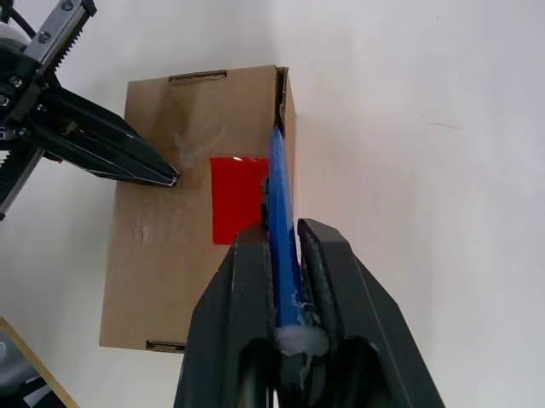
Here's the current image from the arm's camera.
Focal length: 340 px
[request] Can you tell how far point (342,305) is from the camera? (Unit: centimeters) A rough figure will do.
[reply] 6
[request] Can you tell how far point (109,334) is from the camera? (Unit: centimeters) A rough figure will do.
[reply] 15
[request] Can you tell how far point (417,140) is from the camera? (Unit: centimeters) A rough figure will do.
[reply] 21
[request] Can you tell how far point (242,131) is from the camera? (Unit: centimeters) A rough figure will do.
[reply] 15
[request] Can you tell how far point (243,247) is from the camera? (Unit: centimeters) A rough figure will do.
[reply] 7
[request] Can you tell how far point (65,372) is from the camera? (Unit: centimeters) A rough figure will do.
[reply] 25
